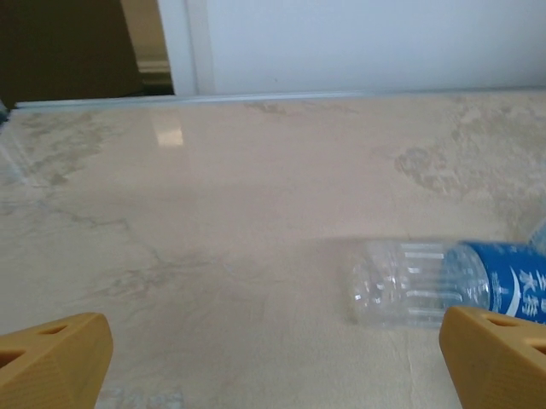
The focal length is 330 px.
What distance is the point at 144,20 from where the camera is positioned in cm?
44.9

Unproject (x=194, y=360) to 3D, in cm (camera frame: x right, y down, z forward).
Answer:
(-5.1, 10.8, 22.4)

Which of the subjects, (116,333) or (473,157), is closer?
(116,333)

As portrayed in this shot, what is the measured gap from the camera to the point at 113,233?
29.5 cm

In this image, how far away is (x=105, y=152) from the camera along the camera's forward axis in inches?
14.57

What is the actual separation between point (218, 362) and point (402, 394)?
0.122 meters

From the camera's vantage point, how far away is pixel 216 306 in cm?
25.1

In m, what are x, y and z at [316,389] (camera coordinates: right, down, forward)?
(0.031, 0.122, 0.214)

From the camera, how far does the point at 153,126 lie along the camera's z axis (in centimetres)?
40.6

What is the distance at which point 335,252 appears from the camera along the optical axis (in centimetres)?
28.8

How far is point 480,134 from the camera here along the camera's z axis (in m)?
0.417

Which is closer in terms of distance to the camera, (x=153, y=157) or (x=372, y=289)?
(x=372, y=289)

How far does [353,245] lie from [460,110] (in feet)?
0.977

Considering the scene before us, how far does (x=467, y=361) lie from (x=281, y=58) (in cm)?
51.2

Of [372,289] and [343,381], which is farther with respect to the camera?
[372,289]

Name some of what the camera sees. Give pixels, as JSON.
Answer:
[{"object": "clear blue-labelled bottle", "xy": [444, 285]}]

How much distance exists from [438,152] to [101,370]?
0.399 m

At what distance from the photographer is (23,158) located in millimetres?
359
